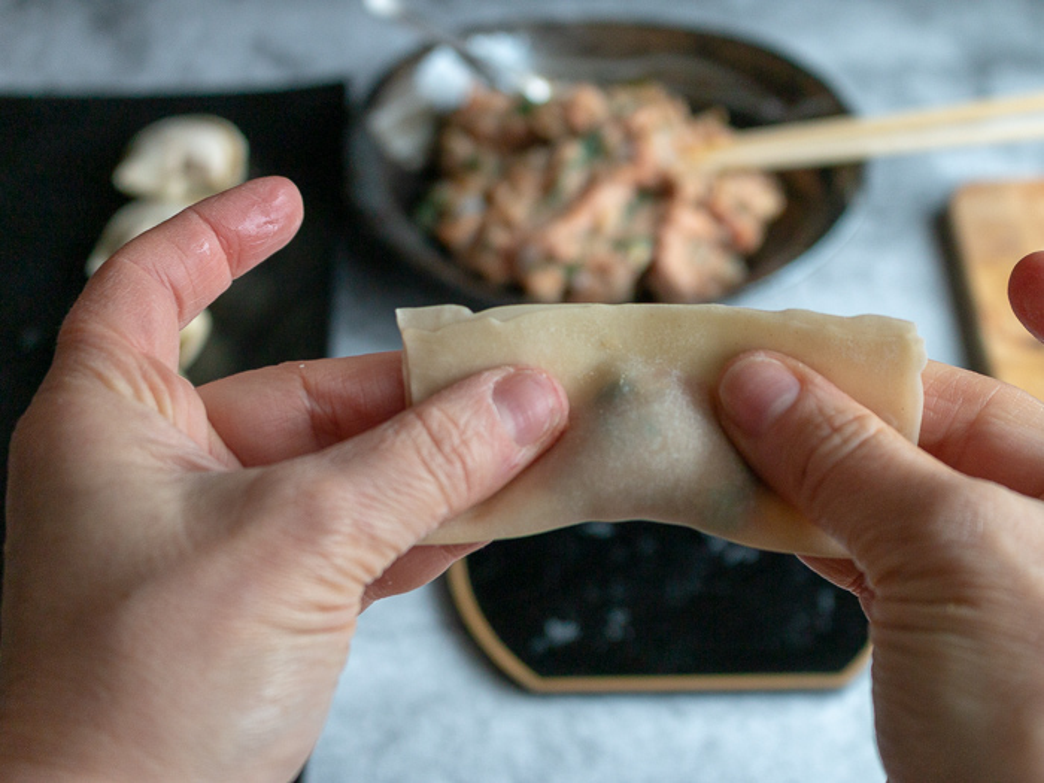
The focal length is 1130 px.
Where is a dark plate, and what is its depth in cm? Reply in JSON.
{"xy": [606, 63], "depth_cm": 42.1}
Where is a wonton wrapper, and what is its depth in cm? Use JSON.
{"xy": [653, 407], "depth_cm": 22.9}
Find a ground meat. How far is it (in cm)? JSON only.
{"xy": [597, 197], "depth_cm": 36.6}
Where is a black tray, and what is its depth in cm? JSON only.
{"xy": [655, 612], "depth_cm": 31.7}
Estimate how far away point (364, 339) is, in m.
0.383
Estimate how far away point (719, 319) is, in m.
0.232
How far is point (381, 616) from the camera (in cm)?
32.8
